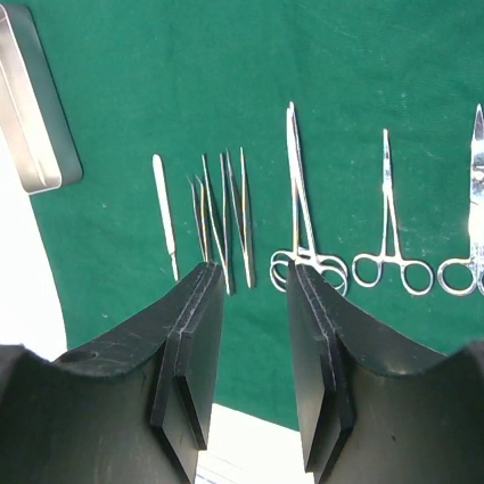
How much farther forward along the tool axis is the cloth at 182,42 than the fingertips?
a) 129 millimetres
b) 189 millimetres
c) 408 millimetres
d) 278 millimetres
d) 278 millimetres

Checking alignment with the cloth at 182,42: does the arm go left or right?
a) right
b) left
b) left

